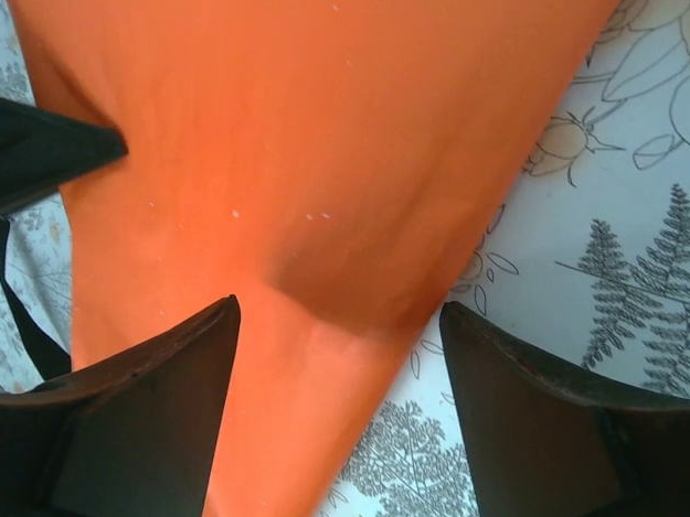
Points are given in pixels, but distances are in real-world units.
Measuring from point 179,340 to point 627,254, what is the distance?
0.394ft

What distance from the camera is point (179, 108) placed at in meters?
0.192

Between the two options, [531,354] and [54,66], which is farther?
[54,66]

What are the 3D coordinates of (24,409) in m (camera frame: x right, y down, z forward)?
(-0.038, 0.018, 0.051)

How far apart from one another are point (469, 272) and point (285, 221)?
7.1 centimetres

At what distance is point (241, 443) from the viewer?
0.675 feet

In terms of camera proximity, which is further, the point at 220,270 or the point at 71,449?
the point at 220,270

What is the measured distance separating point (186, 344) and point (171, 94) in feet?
0.447

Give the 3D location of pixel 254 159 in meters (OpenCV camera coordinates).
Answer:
(-0.036, -0.040, 0.174)

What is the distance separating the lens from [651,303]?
0.385 ft

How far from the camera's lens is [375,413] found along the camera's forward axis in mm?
178

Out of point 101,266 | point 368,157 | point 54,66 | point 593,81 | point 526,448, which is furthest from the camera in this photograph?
point 101,266

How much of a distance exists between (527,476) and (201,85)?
18.0 centimetres

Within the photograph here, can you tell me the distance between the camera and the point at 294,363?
17.6 cm

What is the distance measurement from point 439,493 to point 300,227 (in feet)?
0.380

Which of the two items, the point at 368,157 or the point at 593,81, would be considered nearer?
the point at 593,81

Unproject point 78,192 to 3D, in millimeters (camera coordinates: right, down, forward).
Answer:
(-146, -36, 236)

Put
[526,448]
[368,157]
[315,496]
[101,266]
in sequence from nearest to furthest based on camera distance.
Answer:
[526,448] → [368,157] → [315,496] → [101,266]

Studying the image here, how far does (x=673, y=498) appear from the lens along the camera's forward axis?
0.165ft

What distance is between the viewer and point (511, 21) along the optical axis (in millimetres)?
115

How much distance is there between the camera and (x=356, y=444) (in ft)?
0.613

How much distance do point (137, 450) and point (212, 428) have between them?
4.6 centimetres

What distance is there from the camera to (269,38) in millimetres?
158
